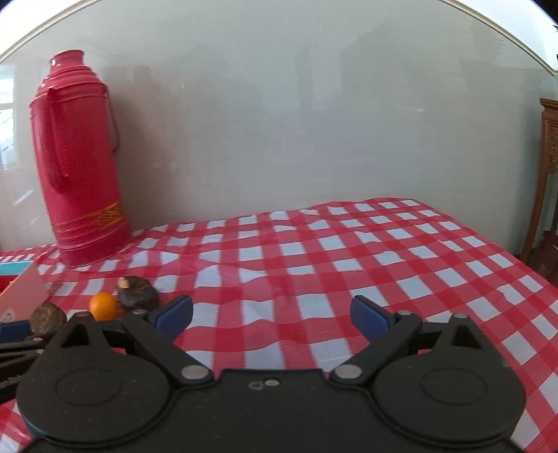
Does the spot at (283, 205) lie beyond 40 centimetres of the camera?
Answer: Yes.
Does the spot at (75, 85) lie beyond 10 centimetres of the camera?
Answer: Yes.
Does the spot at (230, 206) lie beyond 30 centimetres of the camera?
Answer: Yes.
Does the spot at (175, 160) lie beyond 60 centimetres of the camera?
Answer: No.
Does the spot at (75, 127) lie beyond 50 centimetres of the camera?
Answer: No.
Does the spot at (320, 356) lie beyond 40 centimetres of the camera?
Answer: No.
